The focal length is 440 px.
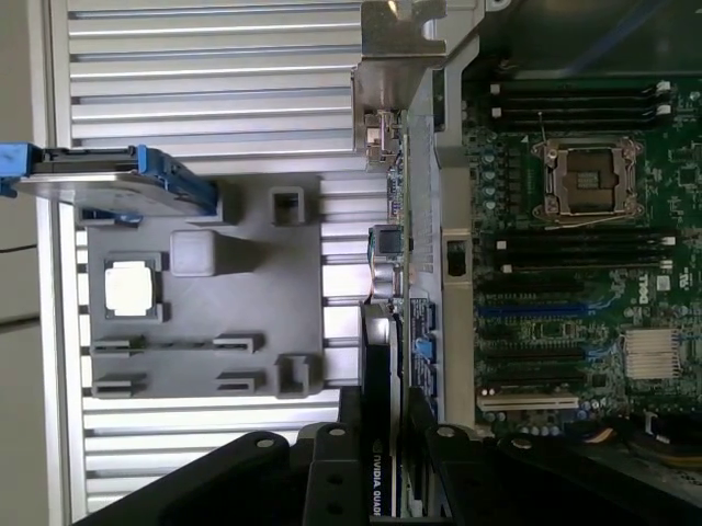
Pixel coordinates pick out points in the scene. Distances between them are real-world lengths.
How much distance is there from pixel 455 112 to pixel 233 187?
0.218 metres

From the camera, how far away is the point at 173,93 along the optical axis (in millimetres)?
404

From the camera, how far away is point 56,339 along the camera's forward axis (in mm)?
408

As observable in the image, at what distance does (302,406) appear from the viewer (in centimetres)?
41.1

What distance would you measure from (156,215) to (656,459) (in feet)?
1.478

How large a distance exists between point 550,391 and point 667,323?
0.125 m

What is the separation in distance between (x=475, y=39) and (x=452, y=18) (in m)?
0.022

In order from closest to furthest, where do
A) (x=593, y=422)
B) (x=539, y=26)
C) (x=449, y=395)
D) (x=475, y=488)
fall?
(x=475, y=488) < (x=449, y=395) < (x=539, y=26) < (x=593, y=422)

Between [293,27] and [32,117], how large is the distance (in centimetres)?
27.4

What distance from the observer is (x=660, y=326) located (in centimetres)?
38.9

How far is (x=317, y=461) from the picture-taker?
0.097 metres

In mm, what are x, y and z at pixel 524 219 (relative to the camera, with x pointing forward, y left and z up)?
(385, -154, 43)

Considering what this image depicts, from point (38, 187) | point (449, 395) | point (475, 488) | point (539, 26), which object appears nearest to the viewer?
point (475, 488)

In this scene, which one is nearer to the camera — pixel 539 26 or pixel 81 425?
pixel 539 26

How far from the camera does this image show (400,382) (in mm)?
147

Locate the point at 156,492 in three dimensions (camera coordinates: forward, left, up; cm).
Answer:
(8.6, 3.9, -4.5)

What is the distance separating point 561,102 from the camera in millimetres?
384

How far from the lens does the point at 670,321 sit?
38.9cm

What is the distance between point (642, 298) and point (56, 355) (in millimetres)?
547

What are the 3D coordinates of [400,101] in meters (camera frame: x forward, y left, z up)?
(0.165, -0.019, 0.063)

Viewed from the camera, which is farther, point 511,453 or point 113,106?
point 113,106

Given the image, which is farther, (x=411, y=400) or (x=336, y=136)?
(x=336, y=136)

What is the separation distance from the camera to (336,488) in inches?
3.38
